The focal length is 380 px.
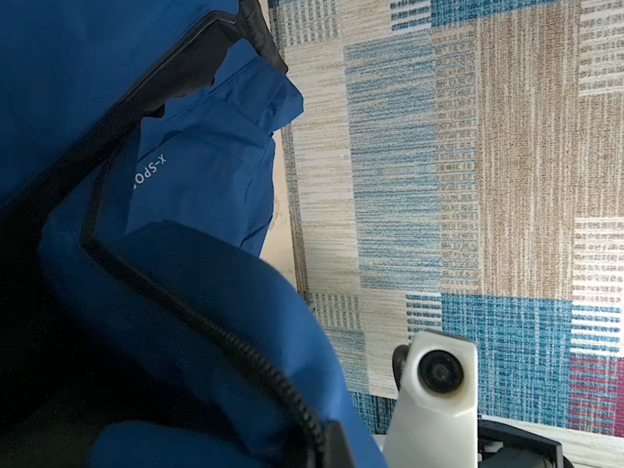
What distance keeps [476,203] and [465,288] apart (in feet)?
0.443

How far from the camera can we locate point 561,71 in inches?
20.35

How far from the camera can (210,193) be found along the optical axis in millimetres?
383

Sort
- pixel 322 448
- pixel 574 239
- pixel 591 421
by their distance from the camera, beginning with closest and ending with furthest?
pixel 322 448
pixel 574 239
pixel 591 421

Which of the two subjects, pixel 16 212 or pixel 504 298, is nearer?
pixel 16 212

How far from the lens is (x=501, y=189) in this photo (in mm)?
581

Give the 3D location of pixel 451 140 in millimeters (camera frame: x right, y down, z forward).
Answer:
(219, -139, 596)

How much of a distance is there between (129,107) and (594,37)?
572 millimetres

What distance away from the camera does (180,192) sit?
1.176 ft

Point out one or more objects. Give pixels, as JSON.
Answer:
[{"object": "black toothed zipper track", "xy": [208, 334]}]

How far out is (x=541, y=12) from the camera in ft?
1.679

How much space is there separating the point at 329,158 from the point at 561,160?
0.359m

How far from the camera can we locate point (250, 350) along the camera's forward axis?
97 millimetres

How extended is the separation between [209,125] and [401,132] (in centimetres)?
34.1

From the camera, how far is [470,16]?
0.548 metres

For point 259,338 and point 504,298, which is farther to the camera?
point 504,298

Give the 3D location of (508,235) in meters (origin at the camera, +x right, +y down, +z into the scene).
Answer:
(0.307, 0.001, 0.591)

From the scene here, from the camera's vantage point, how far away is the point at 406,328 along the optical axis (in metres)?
0.699
